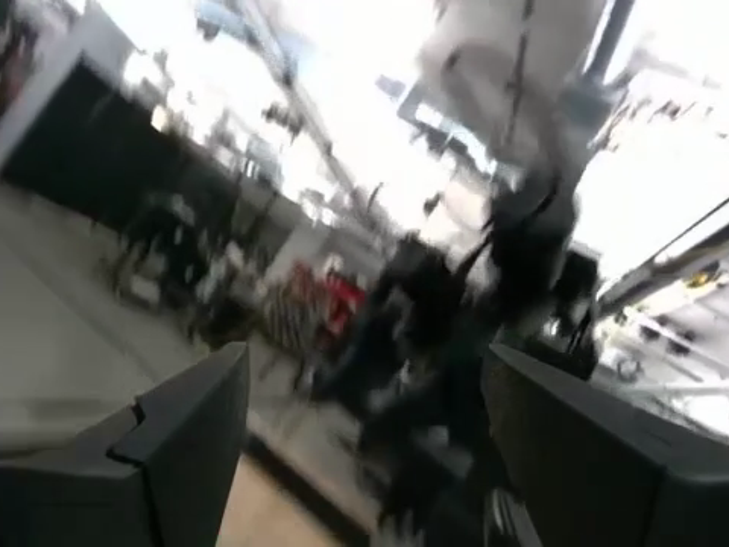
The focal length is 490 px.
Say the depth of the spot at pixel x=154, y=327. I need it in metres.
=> 3.50 m
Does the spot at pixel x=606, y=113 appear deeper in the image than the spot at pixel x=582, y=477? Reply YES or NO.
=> YES
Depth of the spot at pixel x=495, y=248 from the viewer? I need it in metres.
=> 0.36 m
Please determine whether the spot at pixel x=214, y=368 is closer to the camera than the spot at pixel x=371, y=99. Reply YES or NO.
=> YES
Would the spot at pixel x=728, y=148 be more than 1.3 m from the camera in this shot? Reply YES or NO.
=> YES
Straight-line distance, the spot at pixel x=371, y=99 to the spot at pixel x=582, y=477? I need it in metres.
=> 3.86 m
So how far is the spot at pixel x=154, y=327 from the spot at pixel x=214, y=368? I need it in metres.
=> 3.75 m
